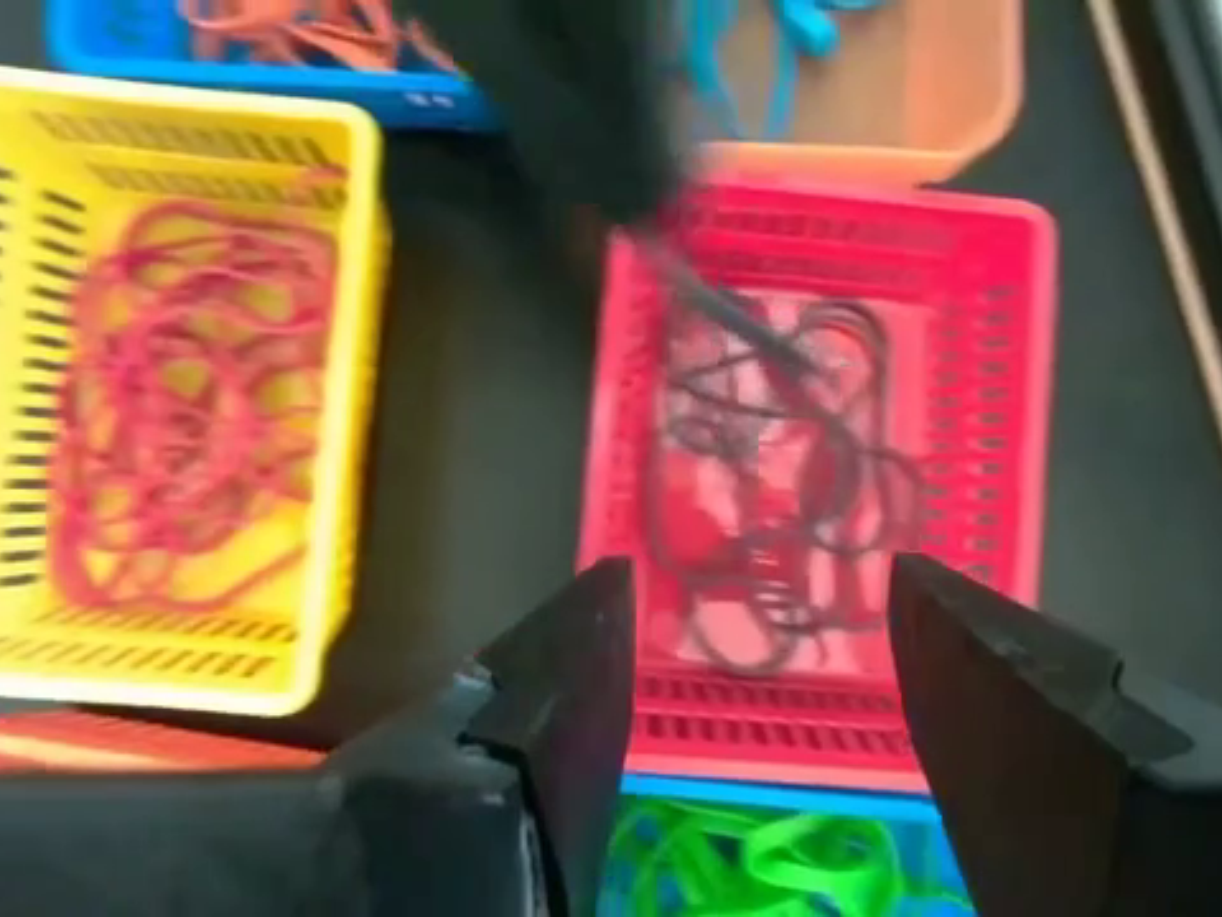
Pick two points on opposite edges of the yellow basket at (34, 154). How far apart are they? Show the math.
True span ≈ 15.2 cm
Edge pixels: (84, 699), (149, 84)
Span in the image = √((149 - 84)² + (699 - 84)²) = 618 px
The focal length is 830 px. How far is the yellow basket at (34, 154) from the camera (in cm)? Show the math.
Distance from the camera = focal length × true span / span in the image = 830 × 15.2 / 618 = 20.4 cm
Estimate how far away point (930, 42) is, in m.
0.26
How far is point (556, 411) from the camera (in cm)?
26.5
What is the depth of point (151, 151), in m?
0.23
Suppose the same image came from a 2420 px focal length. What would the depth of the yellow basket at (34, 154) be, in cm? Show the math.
Distance from the camera = focal length × true span / span in the image = 2420 × 15.2 / 618 = 59.5 cm
